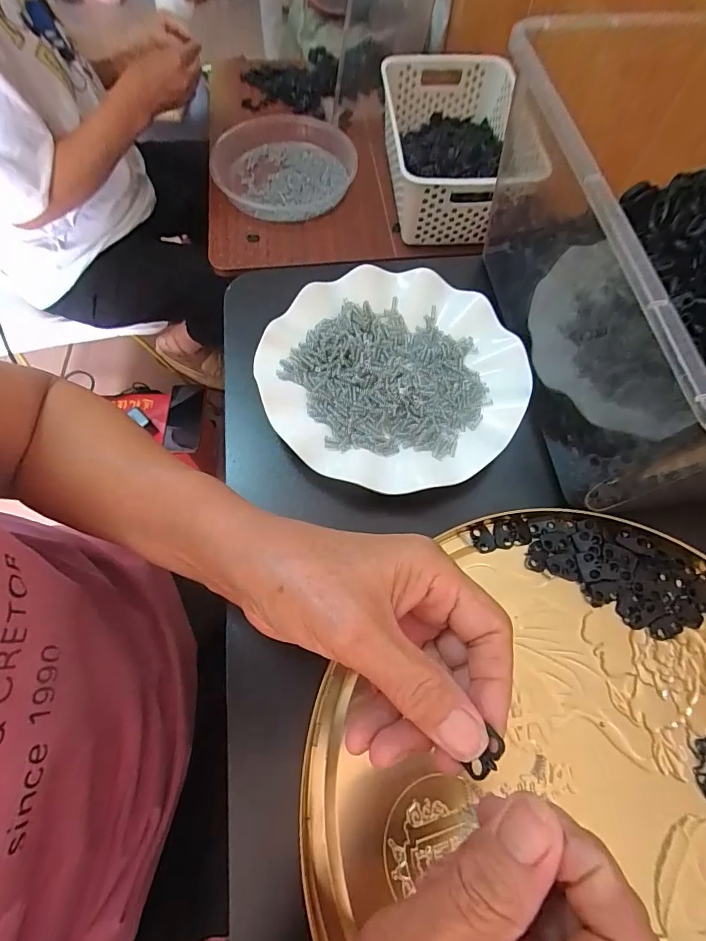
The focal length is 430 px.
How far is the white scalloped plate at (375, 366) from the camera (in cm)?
31.0
